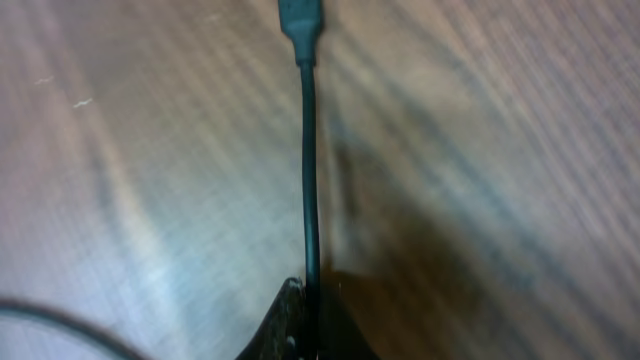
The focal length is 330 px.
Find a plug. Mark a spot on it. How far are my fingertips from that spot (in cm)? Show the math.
Where the fingertips would meet: pixel (316, 297), depth ~ 9.5 cm
Plug: pixel (298, 24), depth ~ 10.7 cm
Ahead = object depth - fingertip depth = 10.7 - 9.5 = 1.2 cm
Right of the fingertips ~ -0.6 cm
Down from the fingertips ~ -8.6 cm
Distance = sqrt(ahead**2 + right**2 + down**2) = sqrt(1.2**2 + (-0.6)**2 + (-8.6)**2) = 8.7 cm
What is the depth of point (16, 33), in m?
0.128
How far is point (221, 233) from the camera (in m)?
0.112
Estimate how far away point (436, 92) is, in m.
0.104
